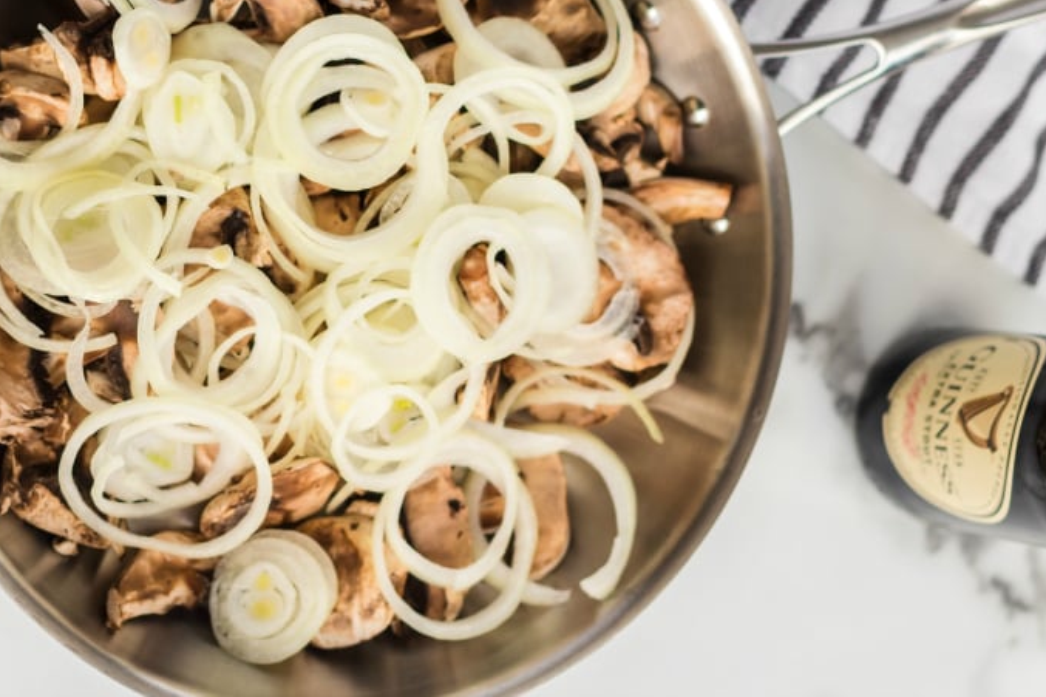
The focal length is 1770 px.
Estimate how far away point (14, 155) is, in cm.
49.7
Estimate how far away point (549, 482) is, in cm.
55.4
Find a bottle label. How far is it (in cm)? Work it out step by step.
Position in the image: (963, 422)
Edge pixels: (937, 507), (991, 336)
Size in pixels = √((991 - 937)² + (507 - 336)²) = 179 px
Actual size ≈ 5.6 cm
Depth = focal length · actual size / size in pixels = 1770 · 5.6 / 179 = 55.4 cm
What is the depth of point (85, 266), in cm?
49.7
